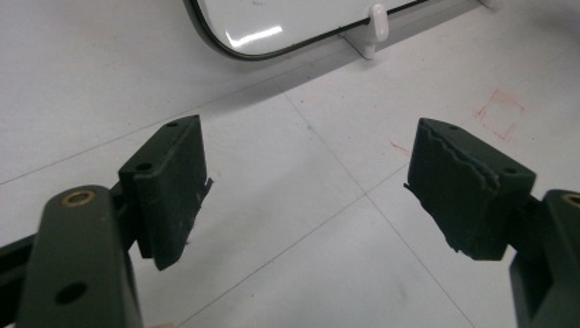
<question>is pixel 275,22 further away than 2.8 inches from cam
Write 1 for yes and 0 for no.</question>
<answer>1</answer>
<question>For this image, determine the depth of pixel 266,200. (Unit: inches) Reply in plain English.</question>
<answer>Close to 5.9 inches.</answer>
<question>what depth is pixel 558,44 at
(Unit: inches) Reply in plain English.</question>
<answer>I'd estimate 10.9 inches.</answer>
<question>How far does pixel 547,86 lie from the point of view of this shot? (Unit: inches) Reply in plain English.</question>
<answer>Approximately 9.6 inches.</answer>
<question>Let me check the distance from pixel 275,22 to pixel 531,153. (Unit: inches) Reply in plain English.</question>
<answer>7.5 inches</answer>
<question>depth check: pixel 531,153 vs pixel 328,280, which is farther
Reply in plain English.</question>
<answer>I'd go with pixel 531,153.</answer>
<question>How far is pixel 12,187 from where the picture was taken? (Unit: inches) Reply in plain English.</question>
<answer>5.1 inches, roughly.</answer>
